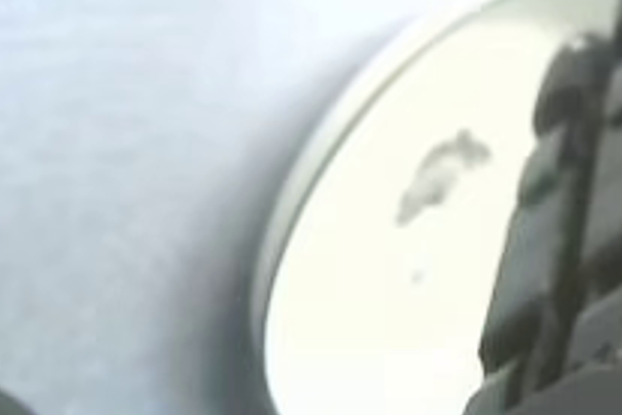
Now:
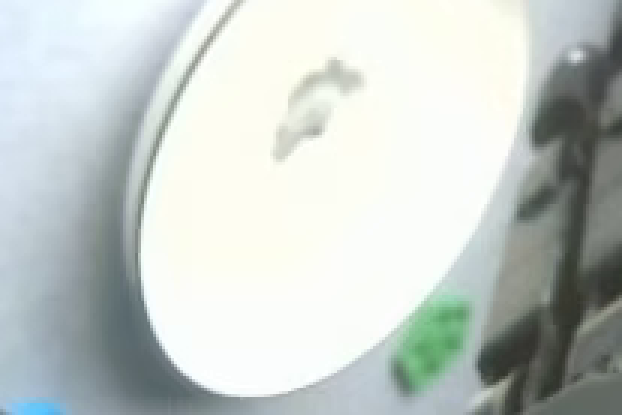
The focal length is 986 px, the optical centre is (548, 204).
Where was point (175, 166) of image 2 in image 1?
[310, 228]
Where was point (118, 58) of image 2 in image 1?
[270, 120]
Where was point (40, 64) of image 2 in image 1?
[199, 121]
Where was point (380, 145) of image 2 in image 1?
[496, 218]
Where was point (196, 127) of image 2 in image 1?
[333, 192]
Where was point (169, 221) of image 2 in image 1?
[297, 280]
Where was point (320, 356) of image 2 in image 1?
out of view
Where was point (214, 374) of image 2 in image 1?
out of view
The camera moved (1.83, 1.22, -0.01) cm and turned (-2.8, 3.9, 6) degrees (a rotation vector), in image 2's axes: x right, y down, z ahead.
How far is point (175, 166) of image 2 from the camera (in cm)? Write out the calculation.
Match in image 1: (310, 228)
Lens distortion: small
Corrected for the turn = (310, 228) rotated by (2.8, -3.9, -6) degrees = (239, 209)
Parallax in x = 239 - 175 = 64 px
Pixels from centre = 239 - 548 = -309 px
Depth = (focal length * move right - pixels from centre * move ahead) / parallax = (986 * 1.83 - (-309) * (-0.01)) / 64 = (1804.38 - 3.09) / 64 = 1801.29 / 64 = 28.1 cm
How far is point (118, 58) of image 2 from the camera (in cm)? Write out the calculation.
Match in image 1: (270, 120)
Lens distortion: small
Corrected for the turn = (270, 120) rotated by (2.8, -3.9, -6) degrees = (185, 103)
Parallax in x = 185 - 118 = 67 px
Pixels from centre = 185 - 548 = -363 px
Depth = (focal length * move right - pixels from centre * move ahead) / parallax = (986 * 1.83 - (-363) * (-0.01)) / 67 = (1804.38 - 3.63) / 67 = 1800.75 / 67 = 26.9 cm
